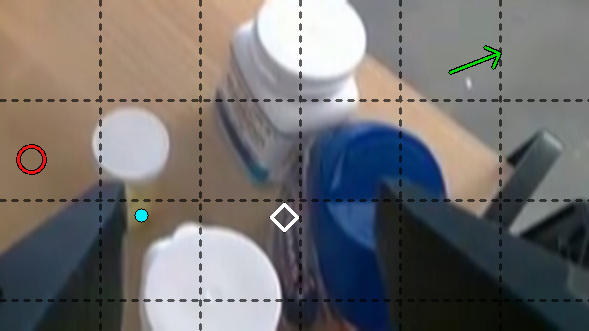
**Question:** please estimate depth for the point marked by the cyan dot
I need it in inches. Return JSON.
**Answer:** {"result_in": 11.2}

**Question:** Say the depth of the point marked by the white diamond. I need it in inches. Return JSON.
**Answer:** {"result_in": 10.4}

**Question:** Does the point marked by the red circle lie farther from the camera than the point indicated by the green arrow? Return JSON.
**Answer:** {"result": false}

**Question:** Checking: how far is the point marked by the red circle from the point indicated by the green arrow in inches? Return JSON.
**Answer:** {"result_in": 60.0}

